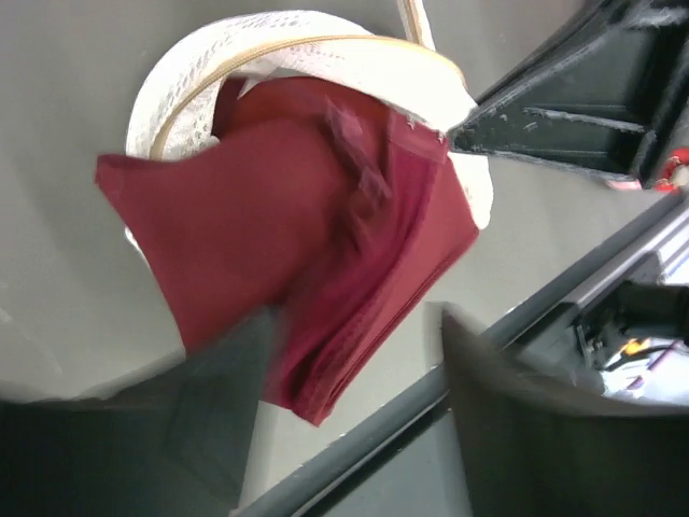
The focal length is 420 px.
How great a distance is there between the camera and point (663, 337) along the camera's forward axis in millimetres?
444

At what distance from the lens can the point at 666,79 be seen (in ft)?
0.510

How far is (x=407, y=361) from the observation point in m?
0.329

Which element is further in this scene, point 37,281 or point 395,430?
point 395,430

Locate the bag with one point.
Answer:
(215, 75)

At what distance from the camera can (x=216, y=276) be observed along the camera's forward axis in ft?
0.538

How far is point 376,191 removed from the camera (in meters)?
0.174

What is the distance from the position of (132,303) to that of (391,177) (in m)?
0.156

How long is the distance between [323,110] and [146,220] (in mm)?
84

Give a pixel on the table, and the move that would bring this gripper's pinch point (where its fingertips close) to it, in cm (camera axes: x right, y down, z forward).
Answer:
(54, 259), offset (-14.9, -1.9, 6.0)

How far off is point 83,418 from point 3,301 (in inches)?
7.86

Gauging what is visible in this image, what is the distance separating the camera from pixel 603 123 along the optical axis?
17.2cm

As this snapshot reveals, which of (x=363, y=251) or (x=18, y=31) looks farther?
(x=18, y=31)

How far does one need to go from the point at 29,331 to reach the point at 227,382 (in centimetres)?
16.2

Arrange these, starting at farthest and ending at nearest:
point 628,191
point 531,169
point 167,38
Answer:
point 628,191 → point 531,169 → point 167,38

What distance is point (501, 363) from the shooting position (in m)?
0.091

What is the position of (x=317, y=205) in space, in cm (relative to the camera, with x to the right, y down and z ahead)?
(-1.3, -2.2, 17.1)

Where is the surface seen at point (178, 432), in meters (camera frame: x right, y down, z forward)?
(-0.031, 0.031, 0.075)

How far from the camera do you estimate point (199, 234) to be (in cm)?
16.4
